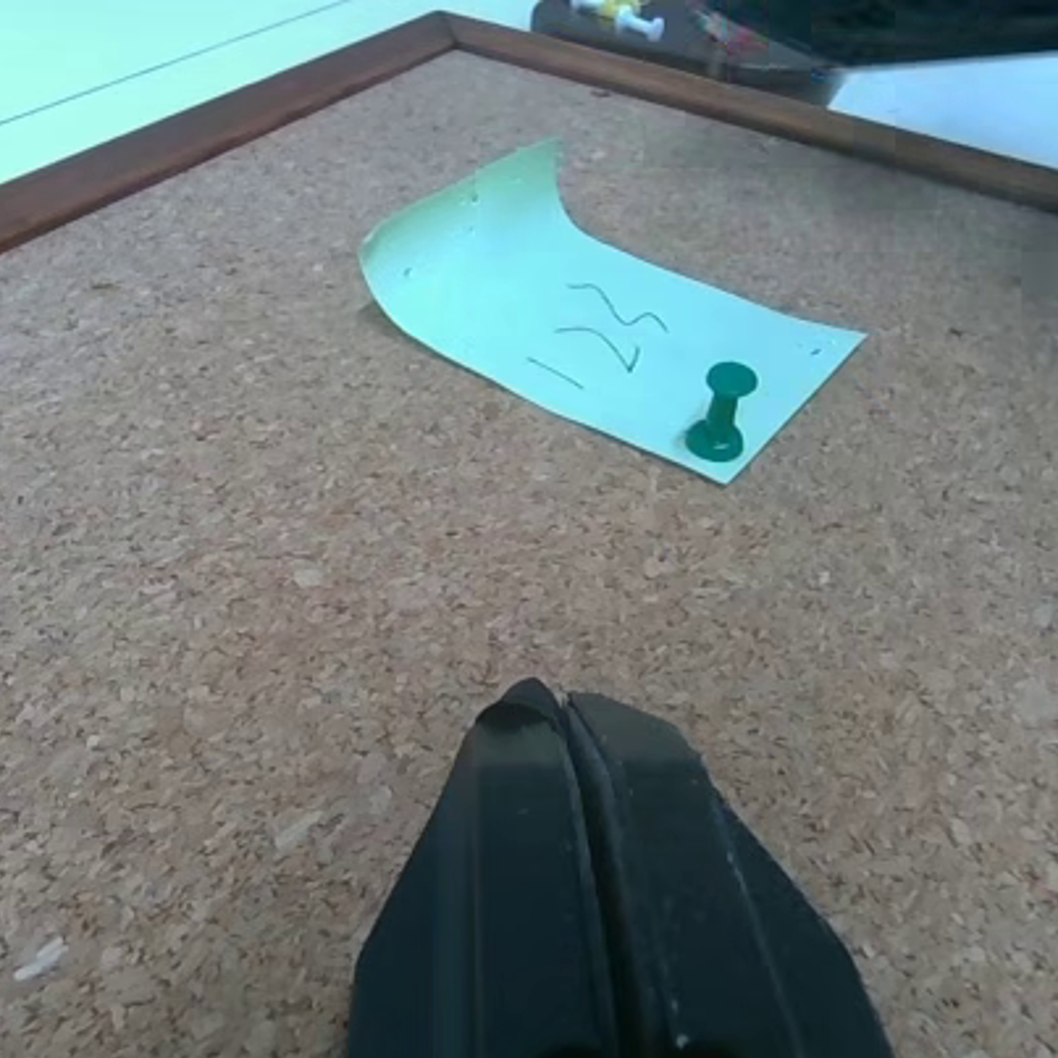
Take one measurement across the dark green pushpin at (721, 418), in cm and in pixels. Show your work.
Physical size: about 1.5 cm
Edge pixels: (708, 459), (741, 364)
Size in the image = sqrt((741 - 708)^2 + (459 - 364)^2) = 101 px
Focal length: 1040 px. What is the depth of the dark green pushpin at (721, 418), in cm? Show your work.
Distance from the camera = focal length * physical size / size in the image = 1040 * 1.5 / 101 = 15.4 cm
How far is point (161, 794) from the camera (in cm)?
10.5
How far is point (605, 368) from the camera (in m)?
0.165
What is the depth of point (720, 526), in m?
0.140
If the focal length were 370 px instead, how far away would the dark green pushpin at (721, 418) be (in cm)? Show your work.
Distance from the camera = focal length * physical size / size in the image = 370 * 1.5 / 101 = 5.5 cm
